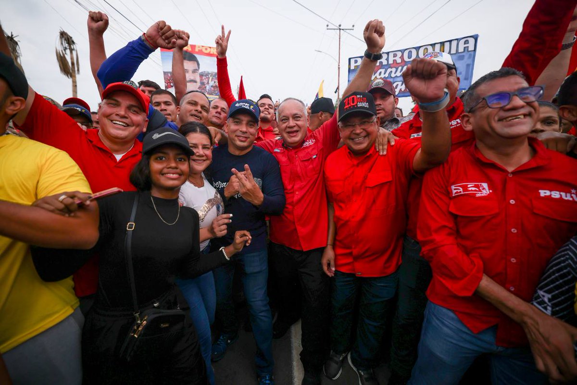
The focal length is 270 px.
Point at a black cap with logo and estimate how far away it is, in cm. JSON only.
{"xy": [165, 139], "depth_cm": 110.0}
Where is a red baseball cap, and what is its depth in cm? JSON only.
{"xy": [129, 89], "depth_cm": 120.9}
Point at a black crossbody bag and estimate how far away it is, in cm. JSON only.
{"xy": [148, 320], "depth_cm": 100.2}
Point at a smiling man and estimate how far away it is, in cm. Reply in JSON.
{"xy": [93, 147], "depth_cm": 117.0}
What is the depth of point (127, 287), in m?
1.006
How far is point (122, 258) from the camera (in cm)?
99.6
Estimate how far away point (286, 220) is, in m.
1.578
